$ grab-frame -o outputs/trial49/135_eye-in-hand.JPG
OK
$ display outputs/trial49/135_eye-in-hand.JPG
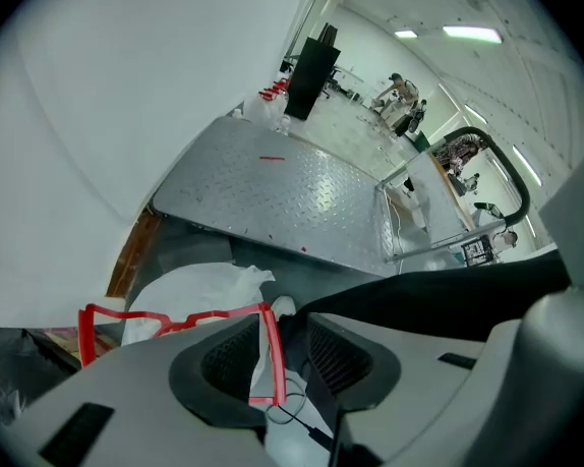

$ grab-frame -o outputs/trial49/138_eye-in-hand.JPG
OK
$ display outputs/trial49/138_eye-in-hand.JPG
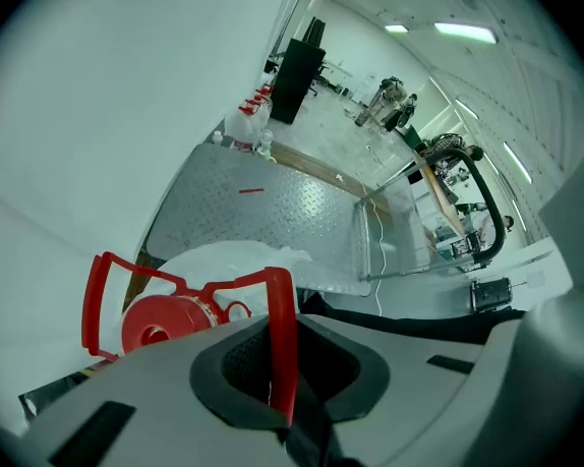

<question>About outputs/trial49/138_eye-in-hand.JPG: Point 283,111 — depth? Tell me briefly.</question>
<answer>Depth: 179.9 cm.</answer>
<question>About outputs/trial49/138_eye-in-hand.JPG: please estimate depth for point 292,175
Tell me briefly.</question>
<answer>Somewhere near 85.7 cm.</answer>
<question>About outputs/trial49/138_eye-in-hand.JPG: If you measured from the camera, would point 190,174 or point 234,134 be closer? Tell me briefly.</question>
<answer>Point 190,174 is closer.</answer>
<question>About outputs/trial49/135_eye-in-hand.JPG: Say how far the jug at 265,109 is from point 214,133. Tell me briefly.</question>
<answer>Approximately 64.2 cm.</answer>
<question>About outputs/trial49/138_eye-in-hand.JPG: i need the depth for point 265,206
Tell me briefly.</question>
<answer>It's 71.4 cm away.</answer>
